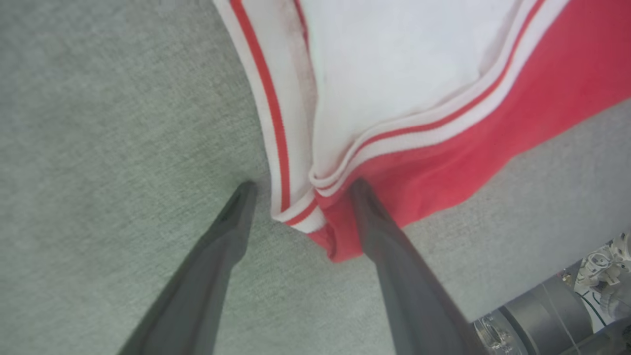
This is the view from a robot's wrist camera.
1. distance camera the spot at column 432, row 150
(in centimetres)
10.0 centimetres
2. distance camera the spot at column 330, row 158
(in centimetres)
9.4 centimetres
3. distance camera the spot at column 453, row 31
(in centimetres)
8.5 centimetres
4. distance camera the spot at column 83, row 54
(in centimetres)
7.5 centimetres
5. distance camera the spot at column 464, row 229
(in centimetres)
12.4 centimetres
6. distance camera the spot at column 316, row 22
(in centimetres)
7.8 centimetres
